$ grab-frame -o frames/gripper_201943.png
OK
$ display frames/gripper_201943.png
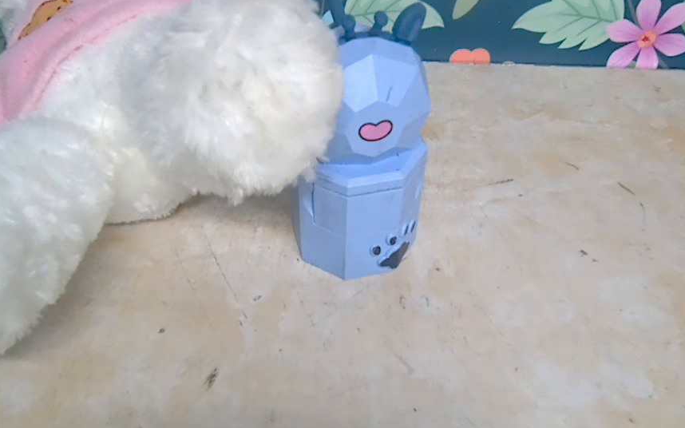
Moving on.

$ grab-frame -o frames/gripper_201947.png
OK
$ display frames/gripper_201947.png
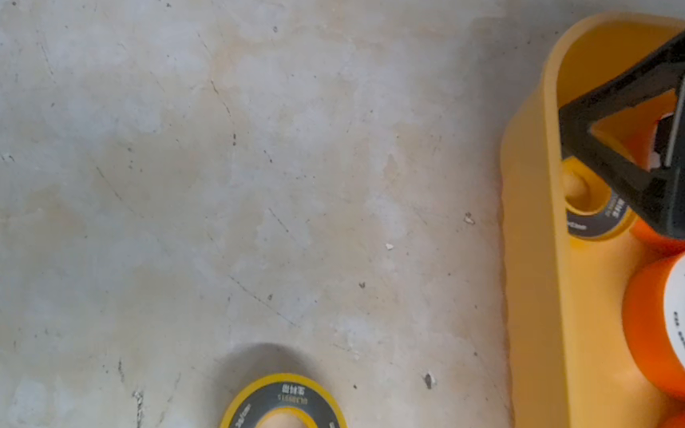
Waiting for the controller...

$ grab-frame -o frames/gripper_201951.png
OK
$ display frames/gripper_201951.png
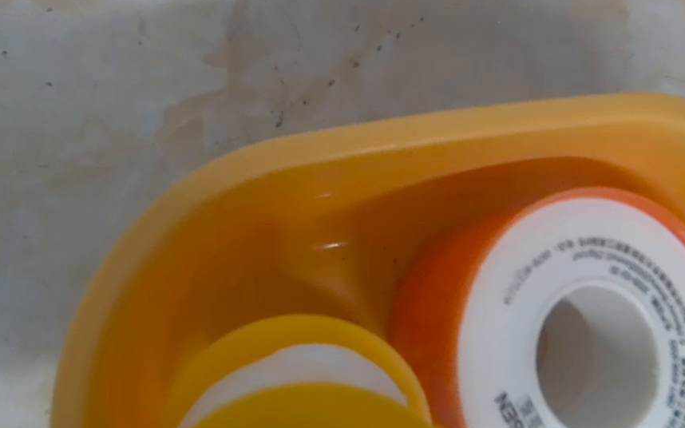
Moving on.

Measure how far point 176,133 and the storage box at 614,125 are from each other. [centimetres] Somewhere around 12.0 cm.
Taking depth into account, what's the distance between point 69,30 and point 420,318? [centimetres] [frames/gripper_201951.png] Around 13.4 cm, point to point.
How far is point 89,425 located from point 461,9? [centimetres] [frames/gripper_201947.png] About 28.1 cm, straight-line.
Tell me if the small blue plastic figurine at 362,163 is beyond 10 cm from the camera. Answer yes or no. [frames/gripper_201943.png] Yes.
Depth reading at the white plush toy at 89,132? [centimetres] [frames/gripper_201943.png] Its depth is about 22.0 cm.
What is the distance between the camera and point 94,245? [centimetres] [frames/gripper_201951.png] 15.8 cm from the camera.
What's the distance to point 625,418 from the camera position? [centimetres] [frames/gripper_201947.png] 26.3 cm from the camera.
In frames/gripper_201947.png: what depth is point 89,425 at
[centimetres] Roughly 21.7 cm from the viewpoint.
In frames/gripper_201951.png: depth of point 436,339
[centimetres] Roughly 12.2 cm.
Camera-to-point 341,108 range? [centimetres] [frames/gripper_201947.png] 28.5 cm, roughly.
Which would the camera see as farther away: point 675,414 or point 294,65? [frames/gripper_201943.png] Point 675,414 is the farther one.
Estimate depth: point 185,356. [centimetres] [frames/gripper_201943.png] The camera is 22.2 cm from point 185,356.
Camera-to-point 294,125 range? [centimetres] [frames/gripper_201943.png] Estimated at 16.1 cm.
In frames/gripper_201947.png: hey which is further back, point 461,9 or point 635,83 The more distant is point 461,9.
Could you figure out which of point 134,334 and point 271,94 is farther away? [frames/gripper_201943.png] I think point 134,334.
